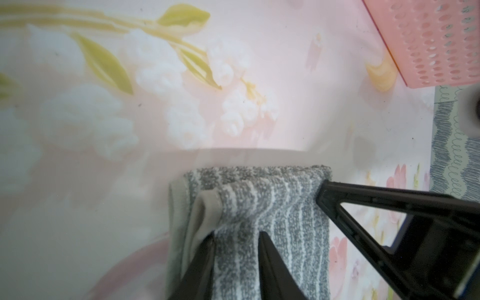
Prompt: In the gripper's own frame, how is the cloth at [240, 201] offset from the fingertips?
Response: 0.2 cm right, 2.3 cm up and 0.5 cm forward.

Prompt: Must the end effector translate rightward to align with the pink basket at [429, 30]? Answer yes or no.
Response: Yes.

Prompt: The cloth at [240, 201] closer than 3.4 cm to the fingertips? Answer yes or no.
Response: Yes.

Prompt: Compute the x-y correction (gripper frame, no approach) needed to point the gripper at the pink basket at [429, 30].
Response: 22.9 cm right and 11.3 cm up.

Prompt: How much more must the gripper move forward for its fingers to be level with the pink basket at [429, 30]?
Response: 17.4 cm.

